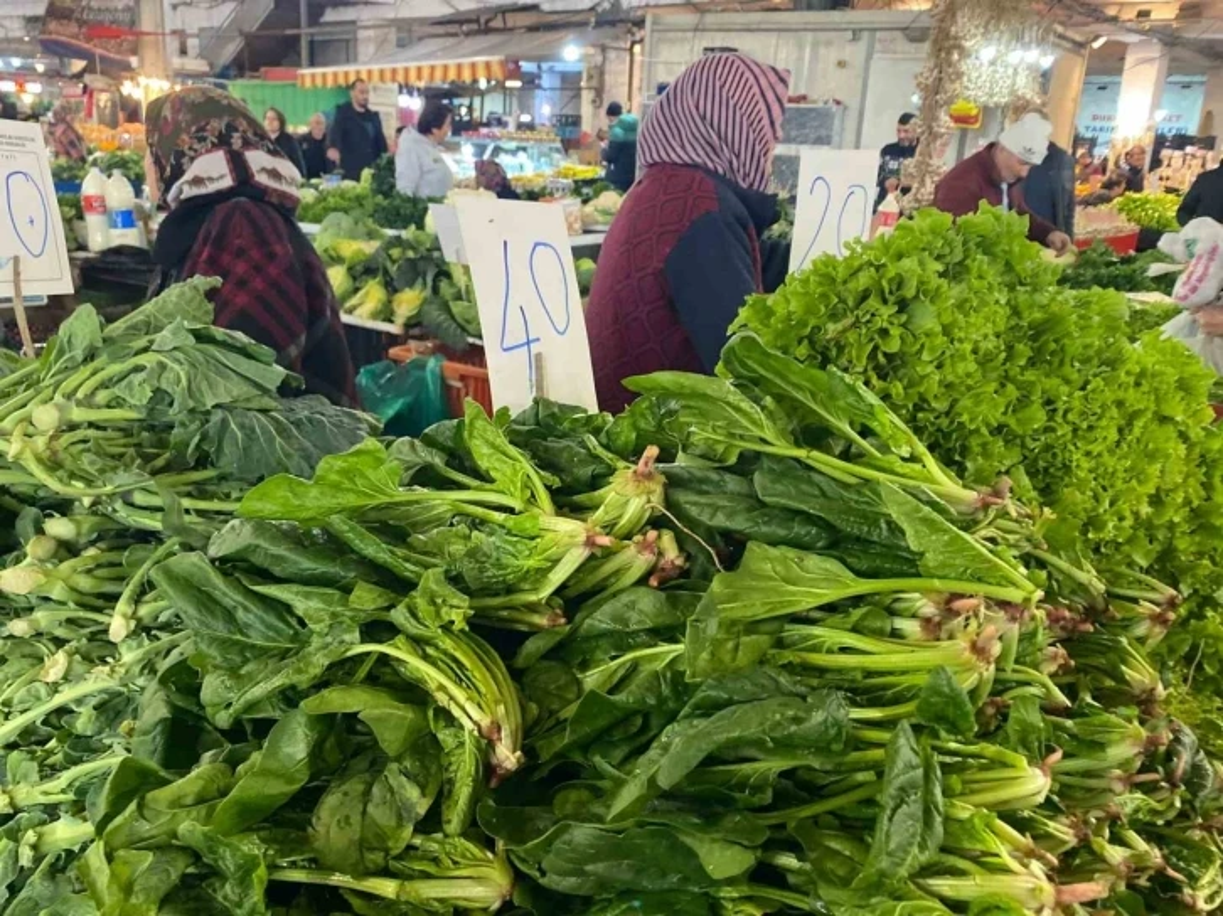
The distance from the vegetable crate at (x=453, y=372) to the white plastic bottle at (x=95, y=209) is 152 cm.
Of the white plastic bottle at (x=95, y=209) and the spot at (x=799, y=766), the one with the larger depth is the white plastic bottle at (x=95, y=209).
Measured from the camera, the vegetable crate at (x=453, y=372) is 446 cm away.
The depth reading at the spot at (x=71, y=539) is 269 cm.
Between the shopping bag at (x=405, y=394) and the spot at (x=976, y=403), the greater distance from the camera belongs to the shopping bag at (x=405, y=394).
